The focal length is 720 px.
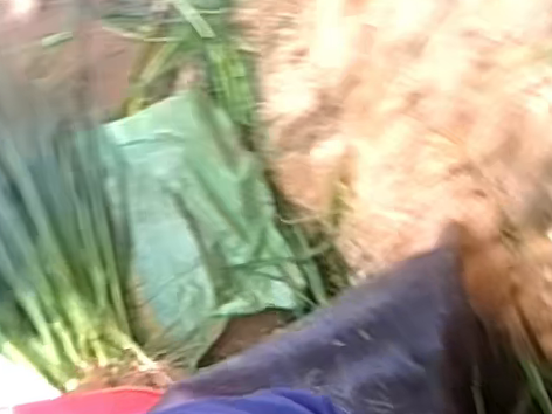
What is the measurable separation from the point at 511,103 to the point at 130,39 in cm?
88.7

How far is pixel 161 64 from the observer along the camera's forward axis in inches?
55.13

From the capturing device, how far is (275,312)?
1.138 metres

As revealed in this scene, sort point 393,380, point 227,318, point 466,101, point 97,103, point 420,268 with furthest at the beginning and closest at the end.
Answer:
point 97,103 → point 227,318 → point 466,101 → point 420,268 → point 393,380

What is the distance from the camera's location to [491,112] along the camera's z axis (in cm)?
85.8

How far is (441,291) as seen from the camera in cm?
67.0

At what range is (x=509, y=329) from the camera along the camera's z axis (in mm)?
852

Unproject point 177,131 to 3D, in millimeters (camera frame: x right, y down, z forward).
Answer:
(-174, -133, 1278)

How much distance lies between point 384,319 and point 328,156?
1.759 ft

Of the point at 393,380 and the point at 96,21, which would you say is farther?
the point at 96,21

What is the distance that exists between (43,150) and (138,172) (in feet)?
0.543

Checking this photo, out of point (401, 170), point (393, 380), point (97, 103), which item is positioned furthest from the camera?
point (97, 103)

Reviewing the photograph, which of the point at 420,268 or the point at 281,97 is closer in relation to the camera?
the point at 420,268

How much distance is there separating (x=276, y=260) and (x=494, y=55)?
1.822ft

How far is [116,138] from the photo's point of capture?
130.8 centimetres

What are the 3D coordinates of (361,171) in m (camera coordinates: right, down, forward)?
(0.127, -0.052, 1.066)

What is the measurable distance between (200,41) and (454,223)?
69.8 cm

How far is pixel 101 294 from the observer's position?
1133 millimetres

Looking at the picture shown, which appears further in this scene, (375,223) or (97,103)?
(97,103)

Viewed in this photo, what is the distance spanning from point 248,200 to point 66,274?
0.324m

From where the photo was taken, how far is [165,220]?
1.248 meters

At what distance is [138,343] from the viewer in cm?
111.9

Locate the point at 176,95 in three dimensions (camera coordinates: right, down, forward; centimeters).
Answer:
(-18.9, -21.1, 137.3)
